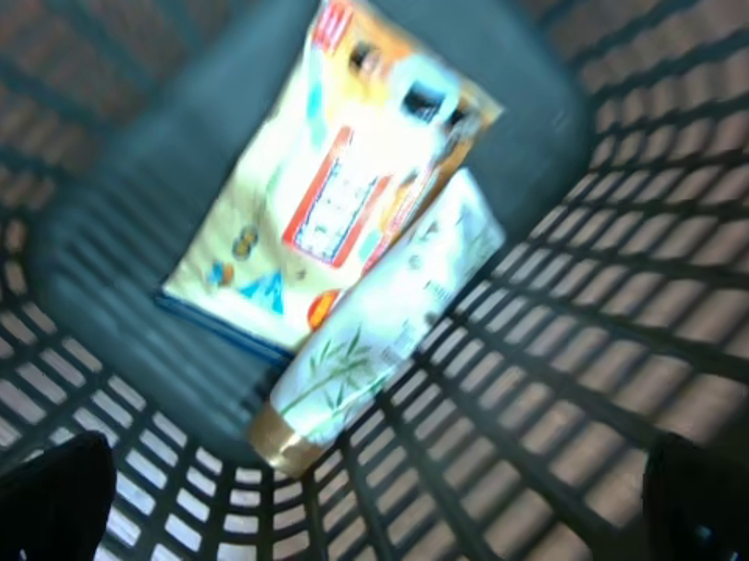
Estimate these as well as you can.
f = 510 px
<question>How far do the fingertips need to slide left or right to match up with the packet seen at (376, 122)? (in cm)</question>
<answer>It comes to 0.4 cm right.</answer>
<question>Tell me whether the packet seen at (376, 122) is above or below the gripper axis in the wrist view, and how far. (in cm)</question>
<answer>A correction of 2.5 cm up.</answer>
